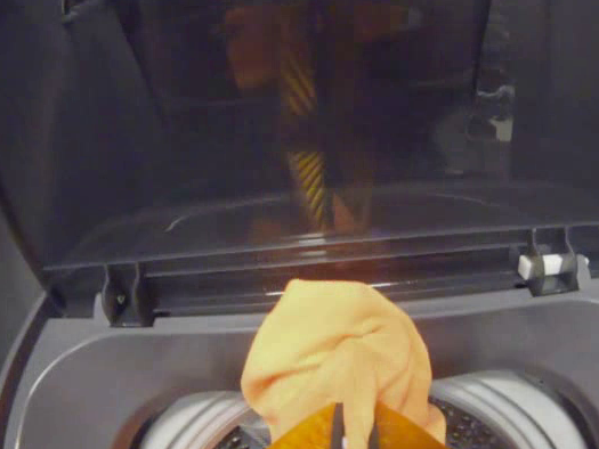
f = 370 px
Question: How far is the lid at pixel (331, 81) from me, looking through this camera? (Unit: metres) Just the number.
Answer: 0.129

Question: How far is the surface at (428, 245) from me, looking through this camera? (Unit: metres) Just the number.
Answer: 0.167

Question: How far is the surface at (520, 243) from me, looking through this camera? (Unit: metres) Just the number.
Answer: 0.154

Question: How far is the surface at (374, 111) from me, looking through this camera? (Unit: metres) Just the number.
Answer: 0.134

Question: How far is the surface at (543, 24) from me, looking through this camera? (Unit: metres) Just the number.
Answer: 0.102

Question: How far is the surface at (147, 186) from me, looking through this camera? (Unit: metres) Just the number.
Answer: 0.155

